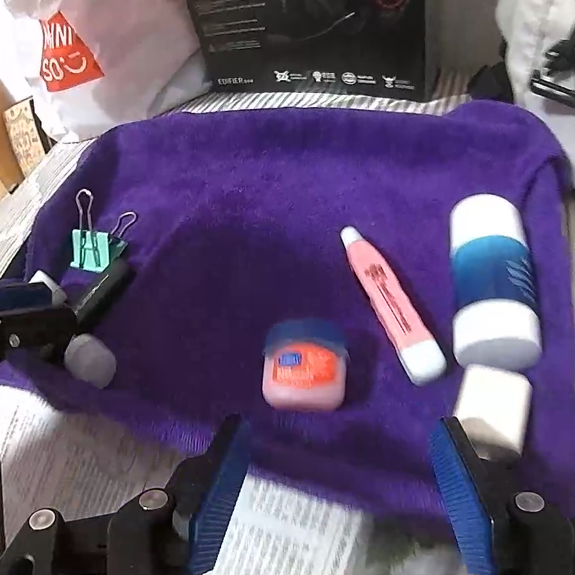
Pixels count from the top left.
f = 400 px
**Question:** How wide does the hand have to open to take the small lip balm jar at pixel (x=307, y=357)?
Options: 0.018m | 0.033m
**Answer:** 0.033m

**Question:** distance camera the white cap at pixel (x=499, y=331)
Options: 0.066m | 0.582m | 0.137m | 0.282m
**Answer:** 0.137m

